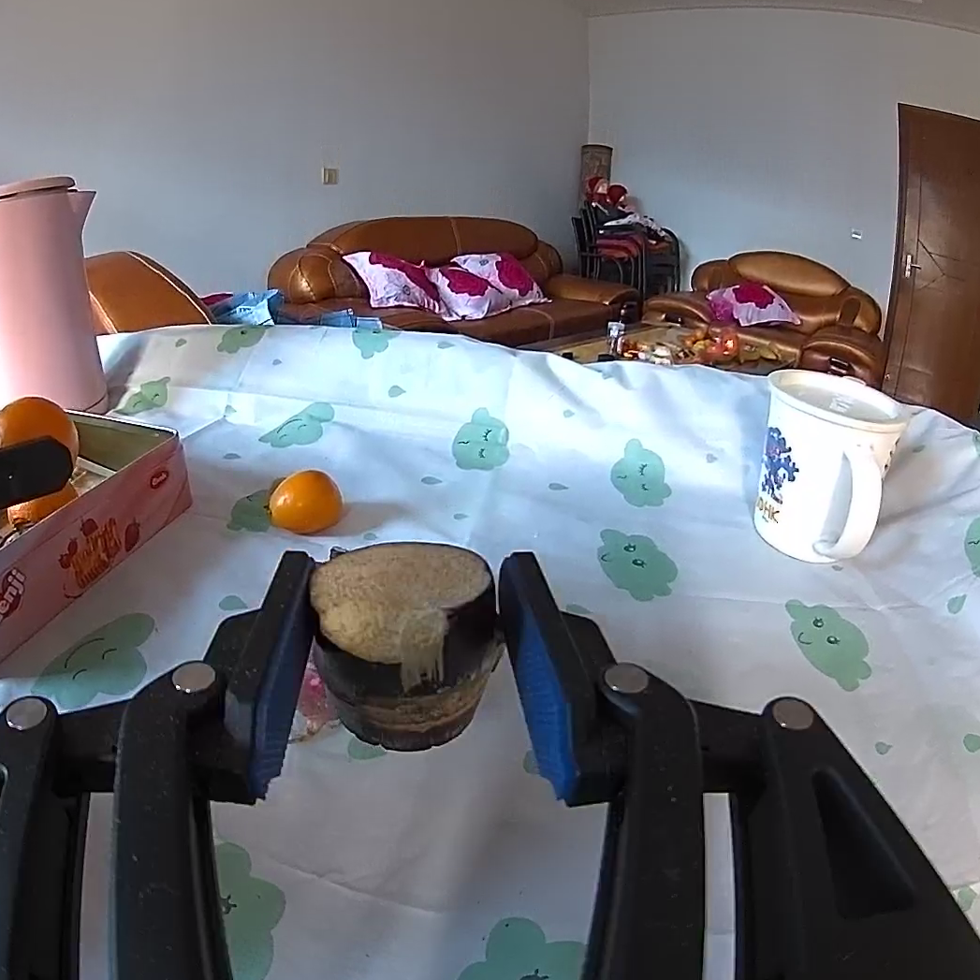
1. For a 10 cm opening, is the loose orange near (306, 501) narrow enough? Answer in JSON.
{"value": true}
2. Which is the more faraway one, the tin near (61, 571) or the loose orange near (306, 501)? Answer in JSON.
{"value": "loose orange"}
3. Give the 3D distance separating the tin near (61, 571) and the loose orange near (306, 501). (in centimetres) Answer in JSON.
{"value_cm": 14}
